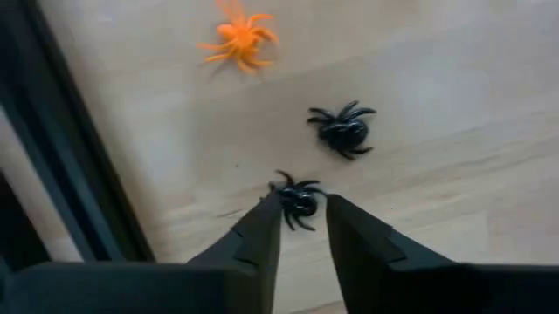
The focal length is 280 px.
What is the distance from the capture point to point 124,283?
1.35 inches

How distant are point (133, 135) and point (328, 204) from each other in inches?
3.61

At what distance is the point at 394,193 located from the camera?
0.14 meters

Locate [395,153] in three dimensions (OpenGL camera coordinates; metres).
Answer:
(0.052, 0.002, -0.130)

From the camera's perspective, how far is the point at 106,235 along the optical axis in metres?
0.13

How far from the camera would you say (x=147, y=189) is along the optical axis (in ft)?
0.44

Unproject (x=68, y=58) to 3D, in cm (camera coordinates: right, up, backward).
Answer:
(-9.0, 4.2, -11.8)

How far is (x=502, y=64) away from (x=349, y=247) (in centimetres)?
10.6

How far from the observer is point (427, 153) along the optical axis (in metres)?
0.13

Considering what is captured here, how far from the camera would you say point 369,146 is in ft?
0.42

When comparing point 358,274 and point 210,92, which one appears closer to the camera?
point 358,274

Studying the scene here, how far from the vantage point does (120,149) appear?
12.9 cm

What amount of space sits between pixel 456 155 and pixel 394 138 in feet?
0.10

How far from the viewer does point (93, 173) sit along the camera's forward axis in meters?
0.12

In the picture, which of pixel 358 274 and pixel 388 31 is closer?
pixel 358 274
